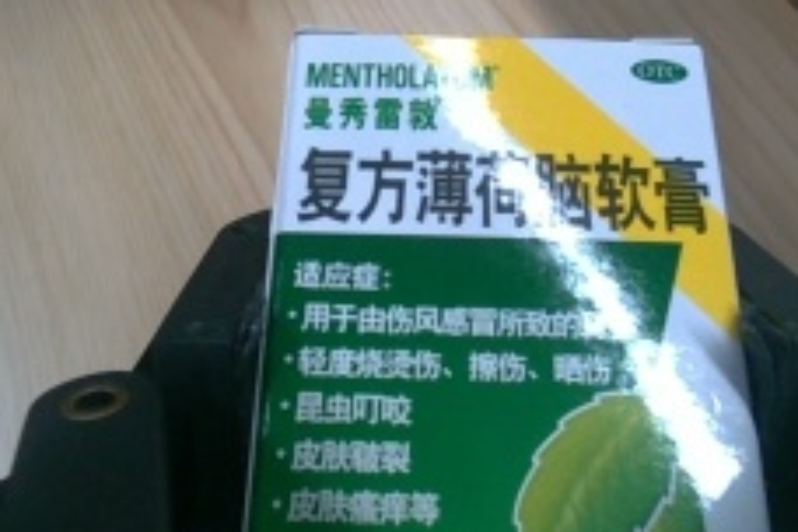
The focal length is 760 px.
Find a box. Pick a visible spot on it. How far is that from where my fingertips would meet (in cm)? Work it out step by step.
Where the fingertips would meet: pixel (465, 264), depth: about 11.2 cm
Box: pixel (505, 463), depth: about 7.0 cm
Ahead = object depth - fingertip depth = 7.0 - 11.2 = -4.2 cm
Right of the fingertips: about 0.1 cm
Down from the fingertips: about 1.6 cm
Straight-line distance = sqrt(ahead^2 + right^2 + down^2) = sqrt((-4.2)^2 + 0.1^2 + 1.6^2) = 4.5 cm
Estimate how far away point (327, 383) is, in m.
0.074
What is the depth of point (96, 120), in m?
0.172
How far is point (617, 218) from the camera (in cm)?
8.0
